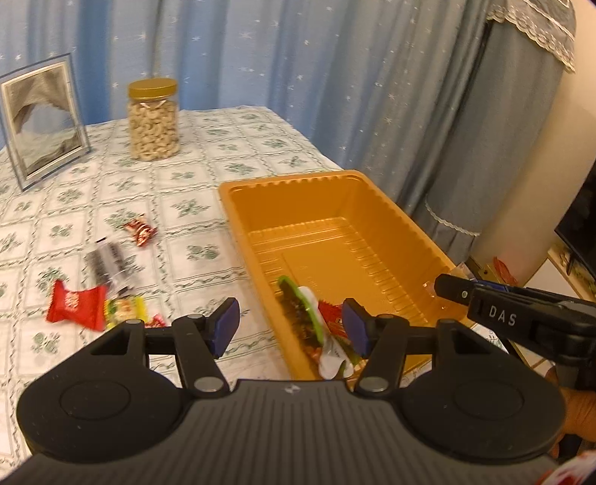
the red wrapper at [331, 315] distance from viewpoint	0.245 meters.
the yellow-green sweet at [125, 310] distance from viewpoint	0.231 meters.
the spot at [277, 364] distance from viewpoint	0.242 meters.
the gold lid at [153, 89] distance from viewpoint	0.374 meters.
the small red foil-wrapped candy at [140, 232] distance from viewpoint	0.308 meters.
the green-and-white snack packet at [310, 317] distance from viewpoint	0.249 meters.
